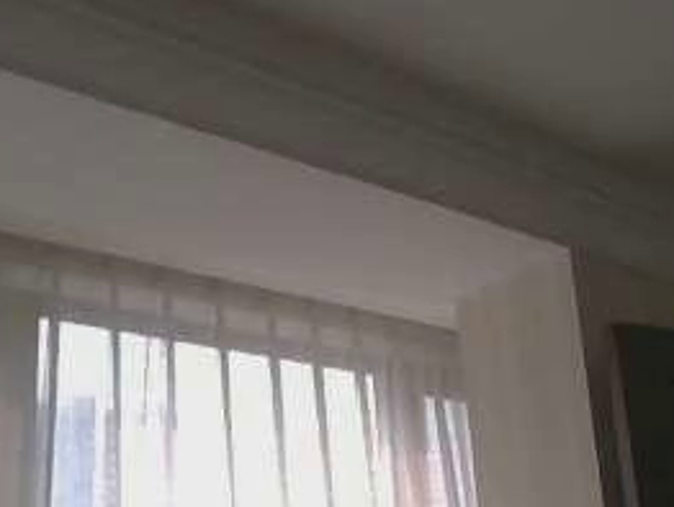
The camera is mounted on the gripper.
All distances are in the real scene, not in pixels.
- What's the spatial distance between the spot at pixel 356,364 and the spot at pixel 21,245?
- about 1.15 m
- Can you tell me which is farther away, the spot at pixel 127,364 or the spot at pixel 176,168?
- the spot at pixel 127,364
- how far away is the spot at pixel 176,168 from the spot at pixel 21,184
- about 0.35 m
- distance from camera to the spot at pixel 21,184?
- about 2.19 m
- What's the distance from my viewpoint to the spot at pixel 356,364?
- about 3.28 m
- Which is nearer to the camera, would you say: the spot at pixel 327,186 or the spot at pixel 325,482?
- the spot at pixel 327,186
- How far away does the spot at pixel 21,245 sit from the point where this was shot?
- about 2.67 m
